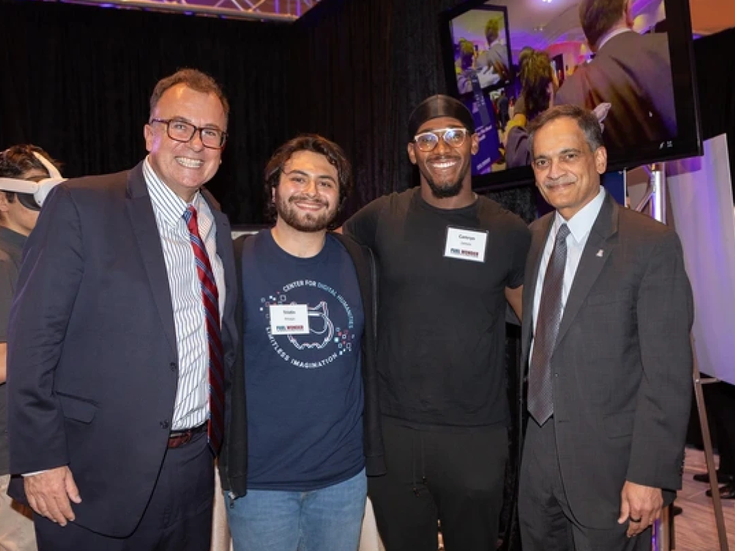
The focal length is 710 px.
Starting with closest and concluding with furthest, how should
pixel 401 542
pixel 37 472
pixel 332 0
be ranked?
pixel 37 472
pixel 401 542
pixel 332 0

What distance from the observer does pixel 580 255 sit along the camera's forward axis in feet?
7.72

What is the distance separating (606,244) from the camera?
2.26 m

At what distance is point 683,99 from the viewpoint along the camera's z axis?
2808 millimetres

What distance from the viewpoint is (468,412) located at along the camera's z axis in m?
2.63

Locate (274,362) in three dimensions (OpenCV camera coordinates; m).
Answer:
(-0.30, 0.28, 2.29)

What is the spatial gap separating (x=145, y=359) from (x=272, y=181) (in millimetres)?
841

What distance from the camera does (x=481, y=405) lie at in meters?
2.64

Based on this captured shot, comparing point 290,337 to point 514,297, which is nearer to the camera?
point 290,337

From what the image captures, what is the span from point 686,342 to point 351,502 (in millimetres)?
1191

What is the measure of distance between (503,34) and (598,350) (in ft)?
7.22

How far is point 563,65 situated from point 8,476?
308cm

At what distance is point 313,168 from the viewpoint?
243cm

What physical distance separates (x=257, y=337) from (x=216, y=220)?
1.41 ft

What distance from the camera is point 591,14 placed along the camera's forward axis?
3200mm

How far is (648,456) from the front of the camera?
6.99 ft

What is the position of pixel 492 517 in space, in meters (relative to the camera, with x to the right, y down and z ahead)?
(0.48, 0.92, 2.70)

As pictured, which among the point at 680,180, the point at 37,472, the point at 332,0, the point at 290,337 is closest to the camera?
the point at 37,472

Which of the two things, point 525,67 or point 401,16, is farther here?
point 401,16

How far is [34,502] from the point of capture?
1.92 metres

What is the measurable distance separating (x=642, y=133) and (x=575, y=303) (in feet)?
3.69

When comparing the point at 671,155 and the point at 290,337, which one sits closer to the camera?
the point at 290,337

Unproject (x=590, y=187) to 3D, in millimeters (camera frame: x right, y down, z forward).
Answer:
(752, -297, 2393)
